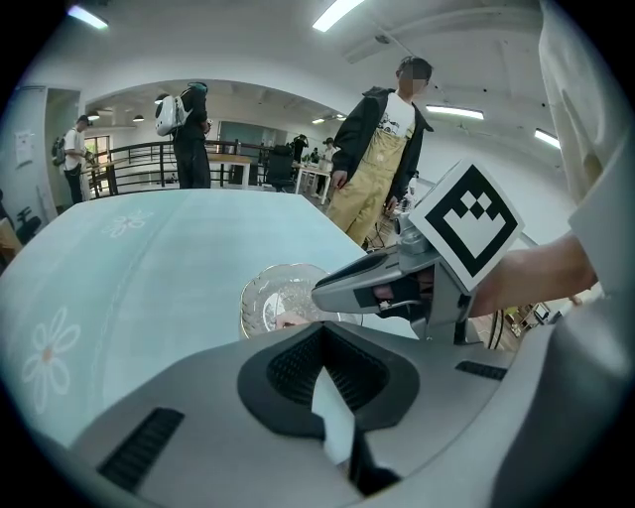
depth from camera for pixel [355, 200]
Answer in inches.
31.1 inches.

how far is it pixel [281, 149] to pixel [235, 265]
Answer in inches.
118.9 inches.

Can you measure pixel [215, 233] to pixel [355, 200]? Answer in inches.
27.5 inches.

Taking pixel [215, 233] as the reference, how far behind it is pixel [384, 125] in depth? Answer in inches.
13.5 inches.

